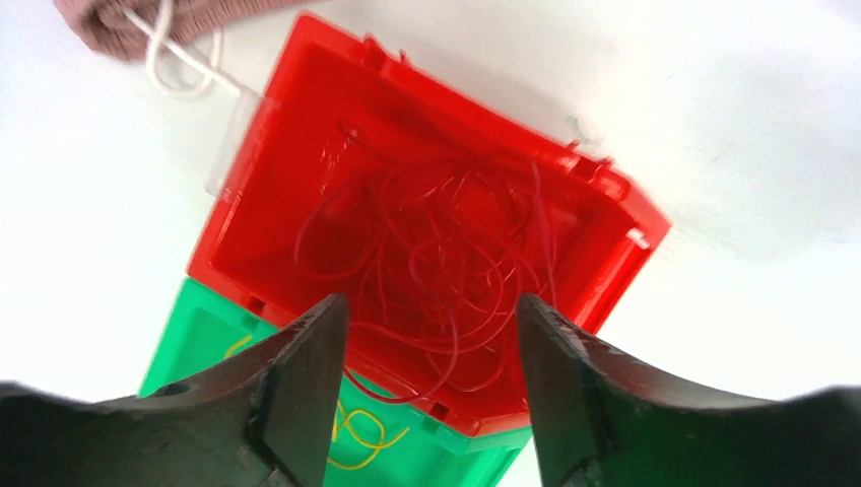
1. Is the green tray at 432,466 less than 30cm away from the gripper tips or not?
yes
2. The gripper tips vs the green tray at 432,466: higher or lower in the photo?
higher
